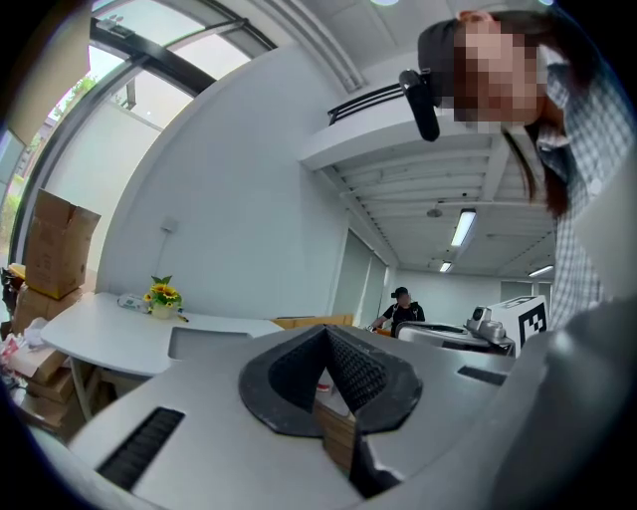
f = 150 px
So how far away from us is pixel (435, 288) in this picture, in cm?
Approx. 410.2 cm.
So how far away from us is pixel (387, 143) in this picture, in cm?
Approx. 109.8 cm.
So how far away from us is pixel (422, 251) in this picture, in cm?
Approx. 374.1 cm.
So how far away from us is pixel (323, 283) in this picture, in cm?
Approx. 201.3 cm.
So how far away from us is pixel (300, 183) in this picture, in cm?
Approx. 156.8 cm.
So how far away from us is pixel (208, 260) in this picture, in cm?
Approx. 92.4 cm.
